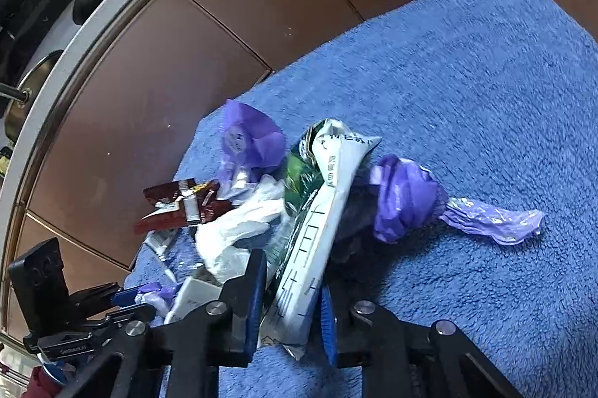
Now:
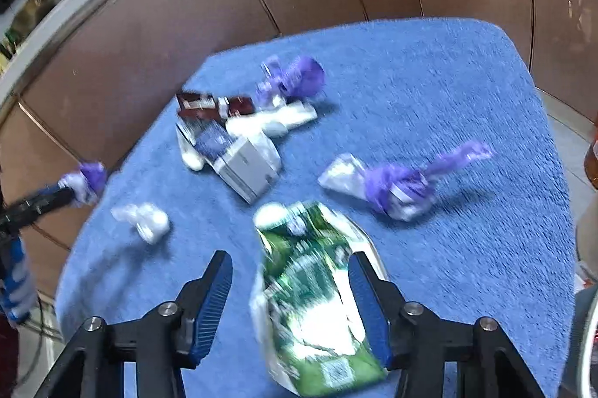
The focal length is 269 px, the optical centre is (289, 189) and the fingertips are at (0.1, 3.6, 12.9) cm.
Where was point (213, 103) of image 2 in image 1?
[177, 205]
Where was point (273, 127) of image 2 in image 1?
[242, 231]
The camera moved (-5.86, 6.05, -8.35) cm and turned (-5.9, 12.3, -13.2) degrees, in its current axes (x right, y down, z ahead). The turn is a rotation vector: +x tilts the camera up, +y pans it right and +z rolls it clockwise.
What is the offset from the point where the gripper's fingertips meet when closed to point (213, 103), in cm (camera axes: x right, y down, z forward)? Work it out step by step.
Same point in image 1: (177, 205)
Lens distortion: small
Without the rotation = (177, 205) rotated by (5.9, -12.3, 13.2) degrees = (104, 141)
Shift in x = 104 − 213 = -109 px
Pixels from centre = 104 − 289 = -185 px
Depth = (focal length × move right − pixels from centre × move ahead) ÷ shift = (269 × (-5.86) − (-185) × (-8.35)) ÷ (-109) = (-1576.34 − 1544.75) ÷ (-109) = -3121.09 ÷ (-109) = 28.6 cm
Right of the camera ≈ -8.6 cm
Down from the camera ≈ -9.8 cm
From the fingertips = (right, down, depth) − fingertips = (-8.6, -9.8, 28.6) − (0.1, 3.6, 12.9) = (-8.7, -13.4, 15.7) cm
Is that point where the fingertips would close? no
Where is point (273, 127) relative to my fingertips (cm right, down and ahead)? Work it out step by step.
Same point in image 1: (242, 231)
Lens distortion: small
Without the rotation = (242, 231) rotated by (5.9, -12.3, 13.2) degrees = (175, 186)
Shift in x = 175 − 273 = -98 px
Pixels from centre = 175 − 289 = -114 px
Depth = (focal length × move right − pixels from centre × move ahead) ÷ shift = (269 × (-5.86) − (-114) × (-8.35)) ÷ (-98) = (-1576.34 − 951.9) ÷ (-98) = -2528.24 ÷ (-98) = 25.8 cm
Right of the camera = (x − centre x) × depth ÷ focal length = (273 − 289) × 25.8 ÷ 269 = -1.5 cm
Down from the camera = (y − centre y) × depth ÷ focal length = (127 − 189) × 25.8 ÷ 269 = -5.9 cm
From the fingertips = (right, down, depth) − fingertips = (-1.5, -5.9, 25.8) − (0.1, 3.6, 12.9) = (-1.6, -9.5, 12.9) cm
Is that point where the fingertips would close? no
